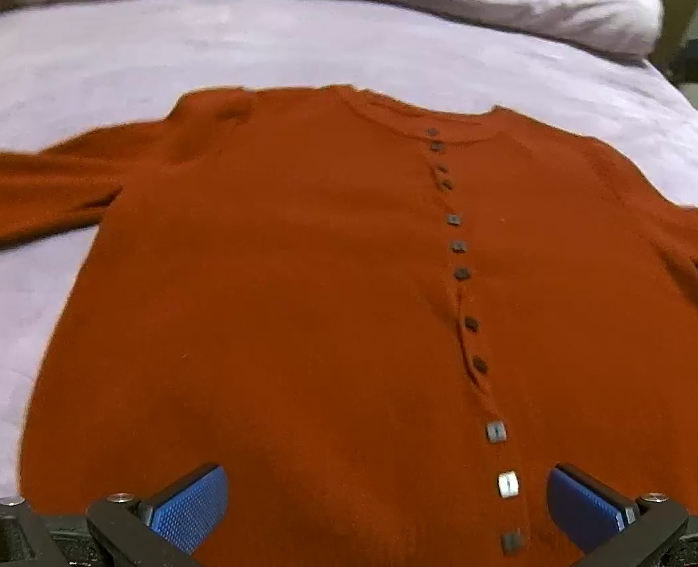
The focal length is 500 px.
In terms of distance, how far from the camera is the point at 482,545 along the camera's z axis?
0.191 meters

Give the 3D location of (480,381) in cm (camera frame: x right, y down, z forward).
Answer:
(6.8, 5.0, 25.2)

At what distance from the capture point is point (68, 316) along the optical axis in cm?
24.6

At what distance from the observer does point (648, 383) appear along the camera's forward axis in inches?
10.54

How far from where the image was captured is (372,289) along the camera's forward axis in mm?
291

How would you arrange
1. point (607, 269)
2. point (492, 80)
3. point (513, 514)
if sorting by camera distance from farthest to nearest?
point (492, 80) → point (607, 269) → point (513, 514)

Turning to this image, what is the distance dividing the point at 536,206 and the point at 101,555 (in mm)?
382

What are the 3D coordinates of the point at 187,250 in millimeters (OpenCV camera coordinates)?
(-97, -22, 293)

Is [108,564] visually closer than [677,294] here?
Yes

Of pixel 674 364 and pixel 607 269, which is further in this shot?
pixel 607 269

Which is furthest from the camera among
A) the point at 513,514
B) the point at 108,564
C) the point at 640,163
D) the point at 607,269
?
the point at 640,163

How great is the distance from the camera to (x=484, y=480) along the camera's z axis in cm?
21.2

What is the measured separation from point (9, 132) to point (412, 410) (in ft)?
1.518

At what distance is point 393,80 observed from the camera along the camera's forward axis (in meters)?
0.535

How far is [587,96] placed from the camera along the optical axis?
61.6cm

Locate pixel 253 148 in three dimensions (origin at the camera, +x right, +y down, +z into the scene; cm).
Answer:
(-7.7, -11.0, 39.1)

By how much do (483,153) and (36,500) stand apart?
420 mm

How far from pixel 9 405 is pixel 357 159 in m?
0.300

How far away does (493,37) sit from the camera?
28.82 inches

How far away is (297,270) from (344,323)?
4.6 cm

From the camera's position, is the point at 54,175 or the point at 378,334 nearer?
the point at 378,334

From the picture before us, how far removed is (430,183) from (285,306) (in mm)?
171

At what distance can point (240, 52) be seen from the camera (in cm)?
55.3
